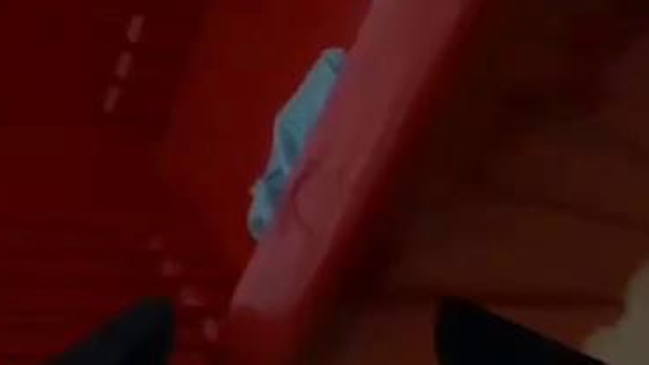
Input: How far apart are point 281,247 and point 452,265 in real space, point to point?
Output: About 0.042m.
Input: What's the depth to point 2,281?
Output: About 0.302m.
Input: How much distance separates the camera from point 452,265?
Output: About 0.121m.
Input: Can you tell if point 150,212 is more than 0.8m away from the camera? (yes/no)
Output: No.
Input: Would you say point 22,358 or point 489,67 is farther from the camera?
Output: Point 22,358.
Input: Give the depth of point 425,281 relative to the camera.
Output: About 0.116m.
